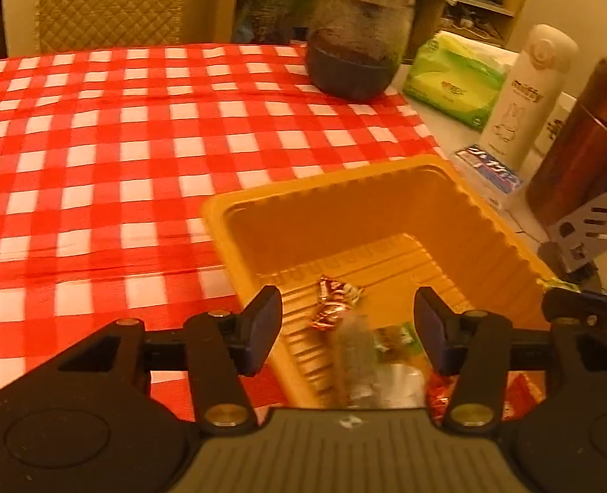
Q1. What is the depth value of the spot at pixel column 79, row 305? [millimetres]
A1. Its depth is about 265mm.

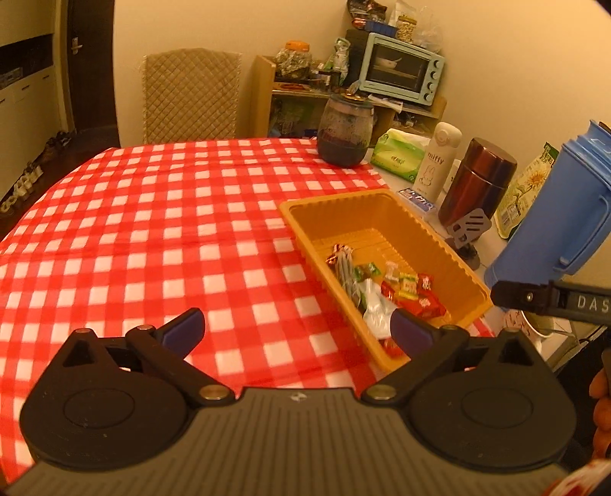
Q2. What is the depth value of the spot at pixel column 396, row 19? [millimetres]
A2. Its depth is about 1011mm.

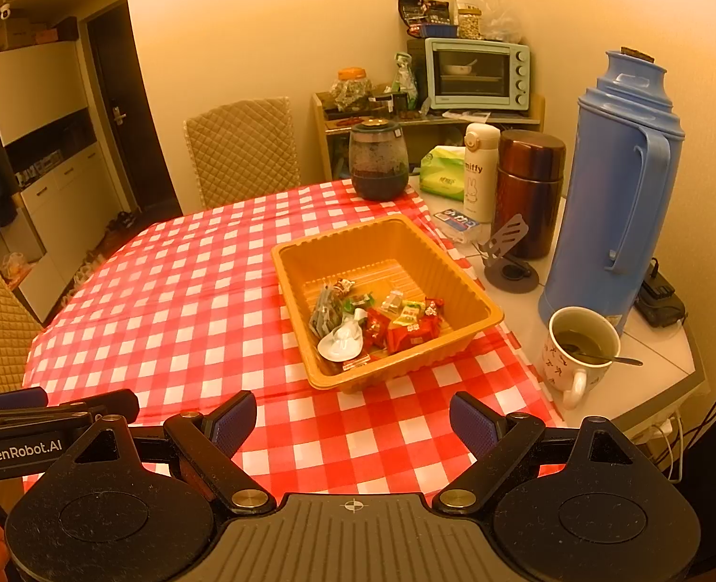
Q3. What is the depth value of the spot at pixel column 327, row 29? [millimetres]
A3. Its depth is about 1214mm.

